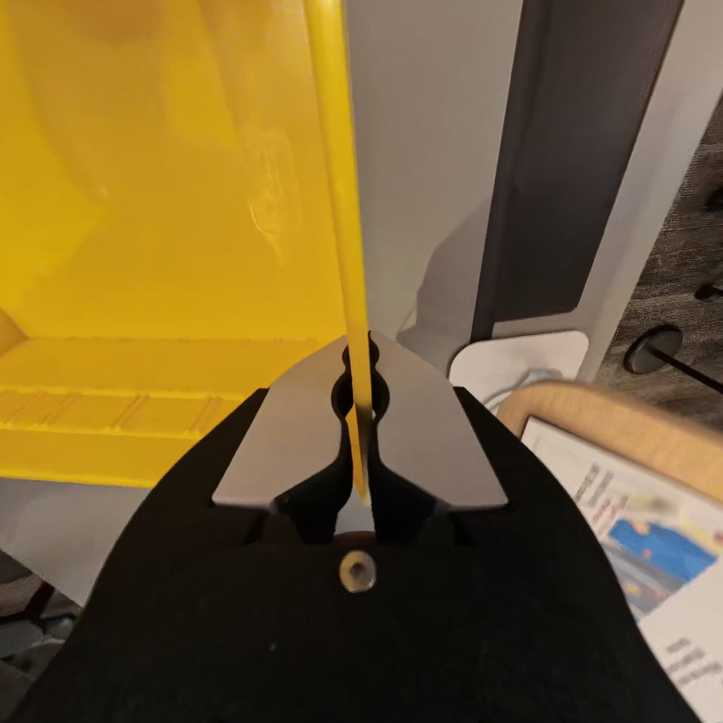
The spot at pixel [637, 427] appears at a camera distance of 158 mm.
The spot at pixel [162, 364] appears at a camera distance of 193 mm.
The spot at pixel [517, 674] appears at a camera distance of 40 mm.
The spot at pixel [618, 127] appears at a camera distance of 240 mm.
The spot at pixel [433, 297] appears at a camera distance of 292 mm.
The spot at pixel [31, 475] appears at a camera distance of 150 mm.
